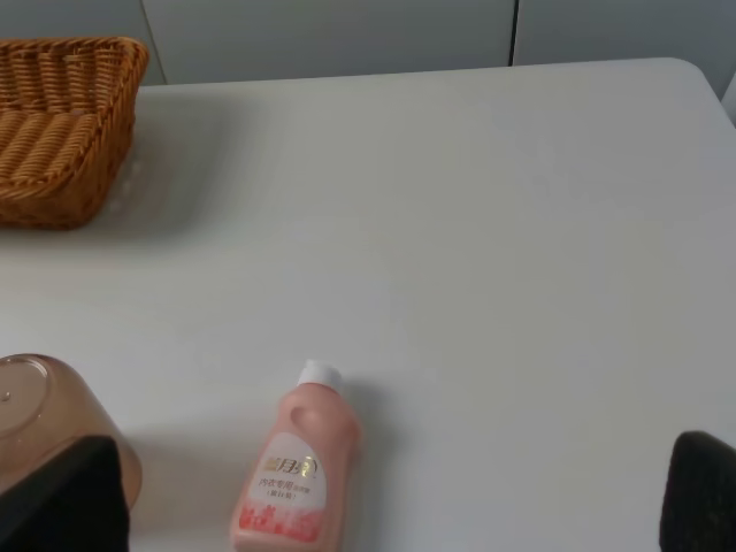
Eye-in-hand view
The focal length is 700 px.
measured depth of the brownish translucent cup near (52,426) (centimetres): 30.6
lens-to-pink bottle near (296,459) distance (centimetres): 34.8
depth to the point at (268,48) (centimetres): 75.2
